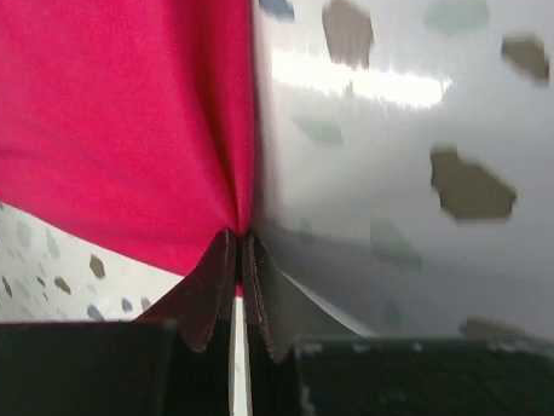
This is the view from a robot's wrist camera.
[request] Depth order question: does pixel 312,6 come after pixel 115,105 going away from the camera? True or false?
[reply] False.
[request] How far is pixel 3,138 from me, looking through this camera (centimeters)?
[reply] The depth is 22.9 centimeters.
[request] What's the distance to pixel 69,294 from the camera position (centimeters)?
[reply] About 27.3 centimeters from the camera.
[request] Could you estimate how far pixel 506,270 is from the camera (centimeters)?
[reply] Its depth is about 10.6 centimeters.
[request] Quick one: pixel 457,71 nearer the lens than pixel 168,29? True or false?
[reply] True.
[request] Calculate the distance from pixel 457,71 to pixel 312,6. Give it in centimeters.
[reply] Somewhere around 3.5 centimeters.
